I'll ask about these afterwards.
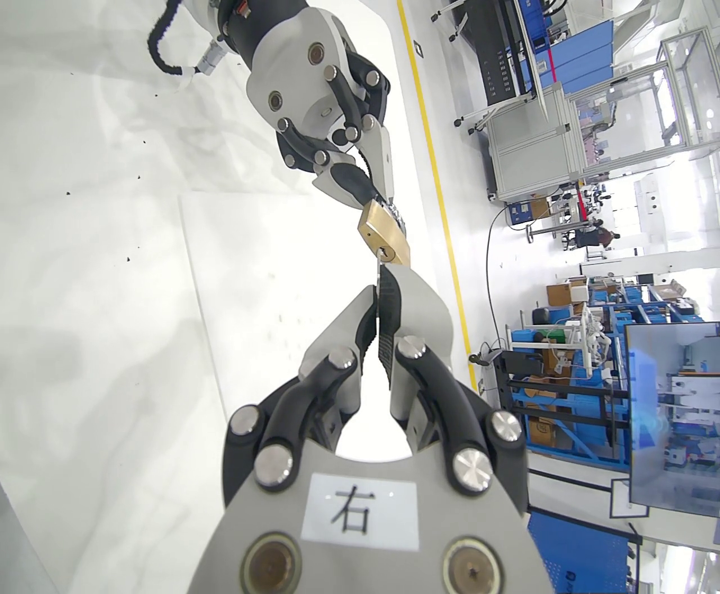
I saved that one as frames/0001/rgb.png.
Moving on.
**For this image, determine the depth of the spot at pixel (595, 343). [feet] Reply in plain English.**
The range from the camera to the spot at pixel (595, 343) is 7.0 feet.

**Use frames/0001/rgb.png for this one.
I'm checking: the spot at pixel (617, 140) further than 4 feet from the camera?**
Yes.

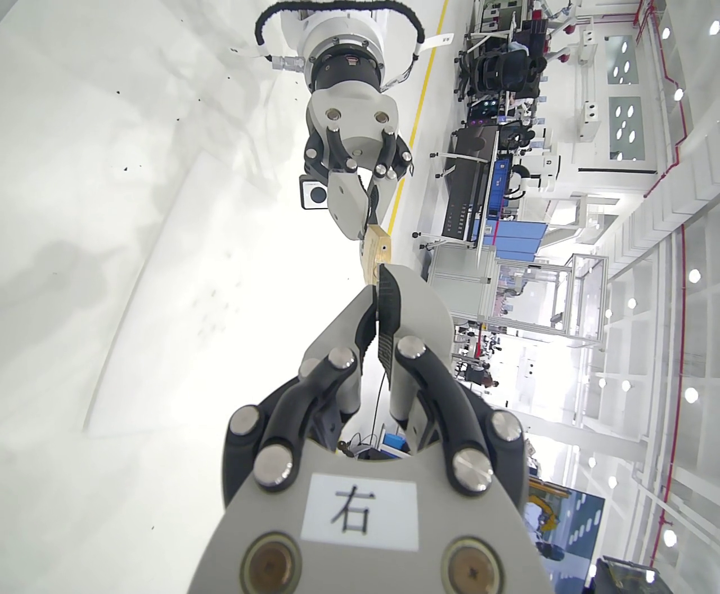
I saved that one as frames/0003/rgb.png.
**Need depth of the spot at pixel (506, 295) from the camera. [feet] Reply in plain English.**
The photo places the spot at pixel (506, 295) at a depth of 9.3 feet.

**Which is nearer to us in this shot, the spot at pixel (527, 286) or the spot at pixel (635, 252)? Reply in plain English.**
Between the spot at pixel (635, 252) and the spot at pixel (527, 286), the nearer to the camera turns out to be the spot at pixel (527, 286).

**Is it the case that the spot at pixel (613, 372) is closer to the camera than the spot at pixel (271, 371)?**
No.

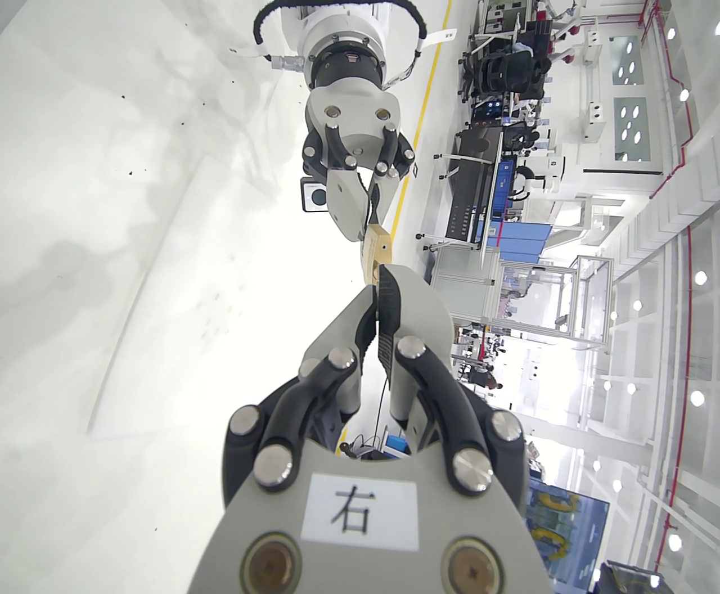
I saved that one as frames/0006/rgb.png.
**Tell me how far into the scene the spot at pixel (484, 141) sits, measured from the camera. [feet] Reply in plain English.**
By my estimate, the spot at pixel (484, 141) is 10.5 feet from the camera.

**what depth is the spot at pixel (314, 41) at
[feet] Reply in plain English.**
The z-distance from the camera to the spot at pixel (314, 41) is 0.8 feet.

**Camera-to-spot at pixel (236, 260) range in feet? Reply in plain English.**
The spot at pixel (236, 260) lies at roughly 1.1 feet from the camera.

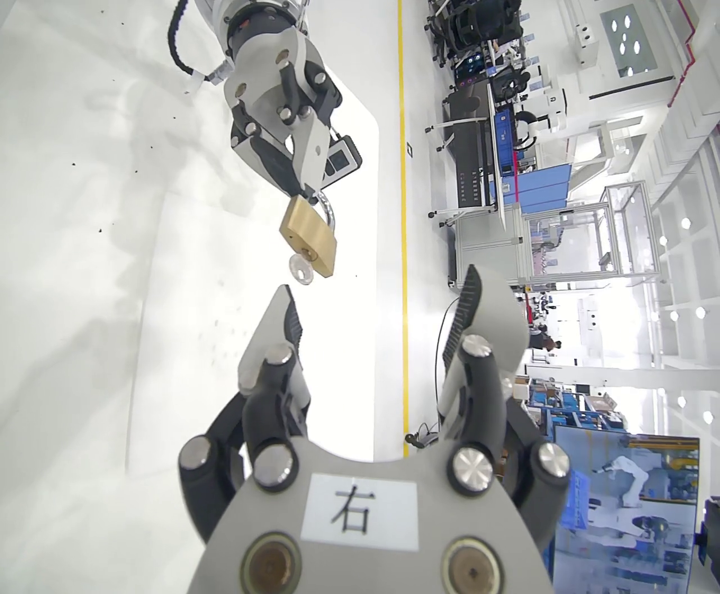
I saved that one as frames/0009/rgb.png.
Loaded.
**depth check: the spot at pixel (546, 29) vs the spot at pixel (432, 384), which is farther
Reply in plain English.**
Between the spot at pixel (546, 29) and the spot at pixel (432, 384), the object deeper in the scene is the spot at pixel (546, 29).

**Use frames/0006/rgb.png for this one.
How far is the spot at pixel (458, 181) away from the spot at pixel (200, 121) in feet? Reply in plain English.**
The spot at pixel (458, 181) and the spot at pixel (200, 121) are 10.0 feet apart.

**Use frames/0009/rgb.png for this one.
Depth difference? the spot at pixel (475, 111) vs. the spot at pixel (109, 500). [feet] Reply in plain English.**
From the viewpoint, the spot at pixel (475, 111) is farther than the spot at pixel (109, 500) by approximately 8.9 feet.

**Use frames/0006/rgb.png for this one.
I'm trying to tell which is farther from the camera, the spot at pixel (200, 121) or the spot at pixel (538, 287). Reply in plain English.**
Of the spot at pixel (200, 121) and the spot at pixel (538, 287), the one with the larger depth is the spot at pixel (538, 287).

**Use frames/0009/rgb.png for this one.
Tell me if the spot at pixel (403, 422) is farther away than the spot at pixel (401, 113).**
No.

